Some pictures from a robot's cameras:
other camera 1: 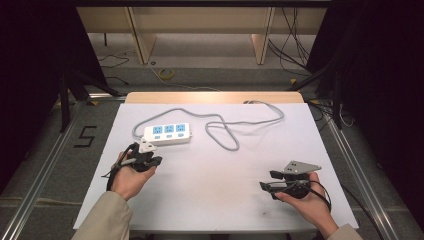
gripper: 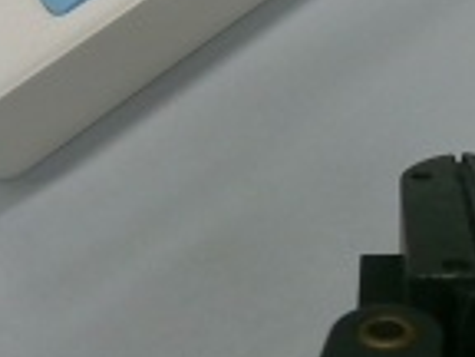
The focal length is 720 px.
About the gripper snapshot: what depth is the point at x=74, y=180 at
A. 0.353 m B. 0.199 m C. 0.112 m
B. 0.199 m
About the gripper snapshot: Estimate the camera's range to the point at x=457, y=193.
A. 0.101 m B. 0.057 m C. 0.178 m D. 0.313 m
A. 0.101 m
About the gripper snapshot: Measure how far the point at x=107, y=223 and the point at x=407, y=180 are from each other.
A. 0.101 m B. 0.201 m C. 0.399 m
A. 0.101 m
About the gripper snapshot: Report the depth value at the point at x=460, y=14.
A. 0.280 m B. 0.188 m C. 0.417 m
B. 0.188 m
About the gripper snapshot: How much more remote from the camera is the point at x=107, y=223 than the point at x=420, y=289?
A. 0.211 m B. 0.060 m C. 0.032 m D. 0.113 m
D. 0.113 m
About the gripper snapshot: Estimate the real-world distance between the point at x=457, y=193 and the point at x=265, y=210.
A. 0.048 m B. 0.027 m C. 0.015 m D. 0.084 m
D. 0.084 m
